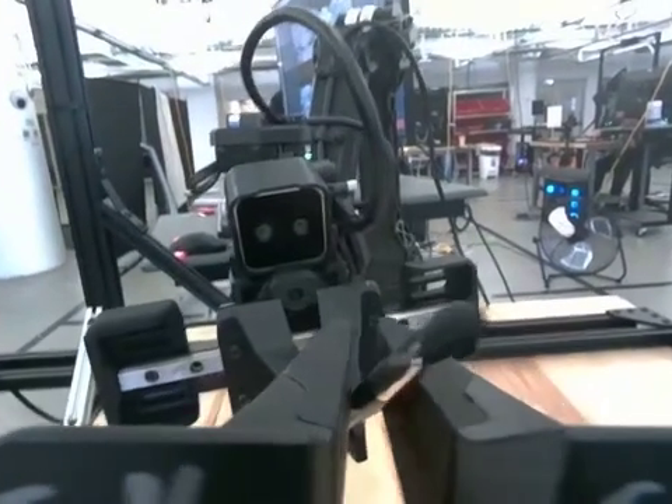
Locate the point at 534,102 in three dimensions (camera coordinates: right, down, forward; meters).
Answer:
(1.927, -1.454, 4.490)

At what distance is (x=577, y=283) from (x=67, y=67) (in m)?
3.164

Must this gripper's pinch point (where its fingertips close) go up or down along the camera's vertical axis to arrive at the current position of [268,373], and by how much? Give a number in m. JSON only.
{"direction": "down", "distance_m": 0.023}

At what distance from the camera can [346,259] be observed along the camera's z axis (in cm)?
23.8

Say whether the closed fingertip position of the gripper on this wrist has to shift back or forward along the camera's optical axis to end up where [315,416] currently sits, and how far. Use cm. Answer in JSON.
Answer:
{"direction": "back", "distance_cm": 4.8}

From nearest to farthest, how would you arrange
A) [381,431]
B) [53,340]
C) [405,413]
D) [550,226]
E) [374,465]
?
[405,413] < [374,465] < [381,431] < [53,340] < [550,226]

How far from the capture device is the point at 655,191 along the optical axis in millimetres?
4054

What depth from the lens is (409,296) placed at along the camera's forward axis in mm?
241

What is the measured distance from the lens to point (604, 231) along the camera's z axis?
308.2 centimetres

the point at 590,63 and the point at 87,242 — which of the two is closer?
the point at 87,242

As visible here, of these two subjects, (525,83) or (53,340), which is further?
(525,83)

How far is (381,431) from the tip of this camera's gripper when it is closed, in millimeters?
382

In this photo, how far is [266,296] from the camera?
21.2cm

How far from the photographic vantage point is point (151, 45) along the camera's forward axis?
3.871m

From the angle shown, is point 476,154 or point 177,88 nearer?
point 177,88

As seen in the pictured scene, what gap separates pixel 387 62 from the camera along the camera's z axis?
452 mm

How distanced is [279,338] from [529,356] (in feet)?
1.641

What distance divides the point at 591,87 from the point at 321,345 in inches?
203.98

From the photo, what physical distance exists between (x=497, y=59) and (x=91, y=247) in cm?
468.9

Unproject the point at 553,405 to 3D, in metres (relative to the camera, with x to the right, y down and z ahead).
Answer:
(0.228, 0.161, 0.483)

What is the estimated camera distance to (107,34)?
3.703 meters

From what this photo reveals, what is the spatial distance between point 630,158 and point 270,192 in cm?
452.0

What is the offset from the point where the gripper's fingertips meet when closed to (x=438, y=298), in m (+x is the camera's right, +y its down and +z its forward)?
(0.047, 0.006, 0.130)

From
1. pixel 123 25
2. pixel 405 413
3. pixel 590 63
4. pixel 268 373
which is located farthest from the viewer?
pixel 590 63

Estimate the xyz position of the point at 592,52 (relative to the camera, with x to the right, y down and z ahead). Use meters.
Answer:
(2.429, -1.890, 4.369)

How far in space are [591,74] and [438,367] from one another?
17.051 ft

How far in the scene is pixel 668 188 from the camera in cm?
407.8
